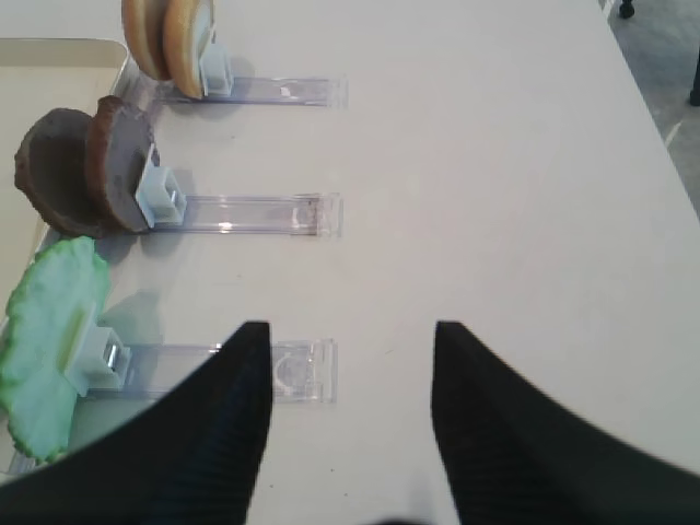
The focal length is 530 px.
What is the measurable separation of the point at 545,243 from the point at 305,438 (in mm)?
211

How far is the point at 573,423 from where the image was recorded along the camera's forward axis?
7.8 centimetres

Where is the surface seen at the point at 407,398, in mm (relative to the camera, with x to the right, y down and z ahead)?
(31, 86, 301)

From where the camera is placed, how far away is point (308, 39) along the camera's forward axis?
0.508 meters

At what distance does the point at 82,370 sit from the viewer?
0.894ft

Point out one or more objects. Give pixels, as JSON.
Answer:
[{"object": "clear holder", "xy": [164, 370]}]

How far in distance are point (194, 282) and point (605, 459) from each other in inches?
11.94

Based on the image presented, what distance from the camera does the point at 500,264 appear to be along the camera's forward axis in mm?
361

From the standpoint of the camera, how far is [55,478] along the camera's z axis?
60 millimetres

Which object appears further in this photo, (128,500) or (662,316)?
(662,316)

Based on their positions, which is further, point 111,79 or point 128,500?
point 111,79

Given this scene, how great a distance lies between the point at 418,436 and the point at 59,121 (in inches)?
10.58

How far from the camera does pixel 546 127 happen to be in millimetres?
451

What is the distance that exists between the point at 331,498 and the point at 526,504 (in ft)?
0.744

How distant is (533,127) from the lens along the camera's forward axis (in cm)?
45.0

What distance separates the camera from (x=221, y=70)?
0.429 meters

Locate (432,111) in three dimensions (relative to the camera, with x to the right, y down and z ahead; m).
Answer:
(0.068, -0.115, 0.457)
